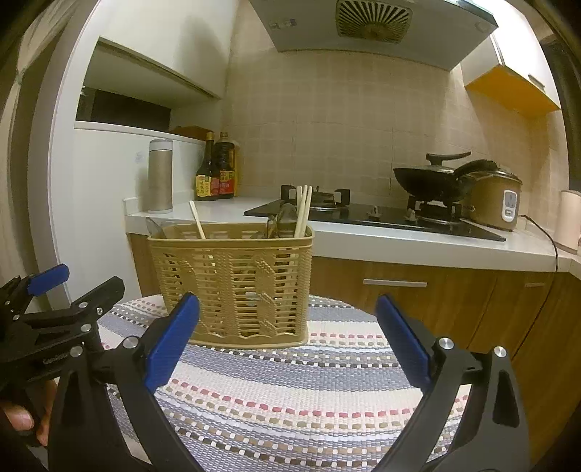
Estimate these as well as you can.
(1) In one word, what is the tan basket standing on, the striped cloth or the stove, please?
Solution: Cloth
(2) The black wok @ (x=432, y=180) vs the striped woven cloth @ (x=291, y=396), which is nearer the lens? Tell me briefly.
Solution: That's the striped woven cloth.
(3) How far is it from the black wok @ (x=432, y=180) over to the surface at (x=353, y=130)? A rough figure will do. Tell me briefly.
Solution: Best guess: 473mm.
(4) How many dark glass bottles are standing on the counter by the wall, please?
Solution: There are two dark bottles on the counter.
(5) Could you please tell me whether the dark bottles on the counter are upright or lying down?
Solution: Upright
